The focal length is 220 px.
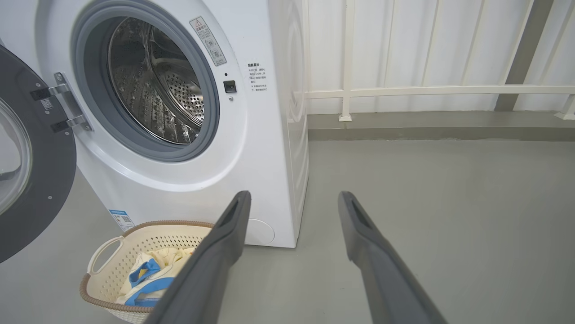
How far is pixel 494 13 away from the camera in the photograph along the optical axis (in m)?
0.901

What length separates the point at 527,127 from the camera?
968mm

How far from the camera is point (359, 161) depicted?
100.2 cm

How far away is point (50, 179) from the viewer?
452 millimetres

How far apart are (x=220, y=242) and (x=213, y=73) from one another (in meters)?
0.396

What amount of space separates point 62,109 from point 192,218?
0.376 metres

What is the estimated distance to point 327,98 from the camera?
3.870 ft

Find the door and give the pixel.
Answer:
[31,166]

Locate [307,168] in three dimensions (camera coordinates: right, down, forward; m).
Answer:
(0.083, 0.034, 0.877)

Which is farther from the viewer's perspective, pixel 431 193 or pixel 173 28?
pixel 431 193

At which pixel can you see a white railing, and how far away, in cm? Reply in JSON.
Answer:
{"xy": [426, 90], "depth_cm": 107.1}

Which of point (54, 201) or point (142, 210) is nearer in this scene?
point (54, 201)

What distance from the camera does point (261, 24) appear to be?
33.7 centimetres

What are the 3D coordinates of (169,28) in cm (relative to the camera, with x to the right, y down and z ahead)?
(-19.7, -22.1, 37.3)

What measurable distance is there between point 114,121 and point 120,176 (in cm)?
14.4

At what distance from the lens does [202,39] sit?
0.378 meters

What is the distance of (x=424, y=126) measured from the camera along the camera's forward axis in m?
1.091

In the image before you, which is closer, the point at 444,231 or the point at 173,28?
the point at 173,28

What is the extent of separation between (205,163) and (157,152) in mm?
120
